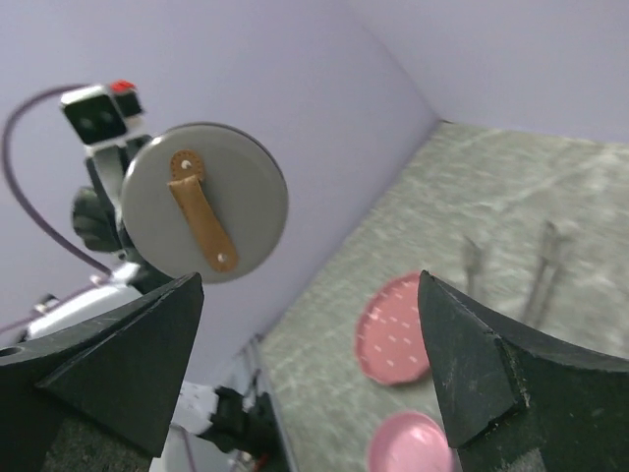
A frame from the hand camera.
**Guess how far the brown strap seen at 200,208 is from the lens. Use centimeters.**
around 24.2 cm

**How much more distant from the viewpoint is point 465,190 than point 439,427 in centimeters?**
around 24.1 cm

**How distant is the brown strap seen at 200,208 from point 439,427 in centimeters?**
around 42.5 cm

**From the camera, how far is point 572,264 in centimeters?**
around 49.9 cm

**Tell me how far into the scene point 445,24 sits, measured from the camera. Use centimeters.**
around 63.6 cm

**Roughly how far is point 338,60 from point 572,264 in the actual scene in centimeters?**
around 60.9 cm

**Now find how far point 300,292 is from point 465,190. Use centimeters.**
around 47.8 cm

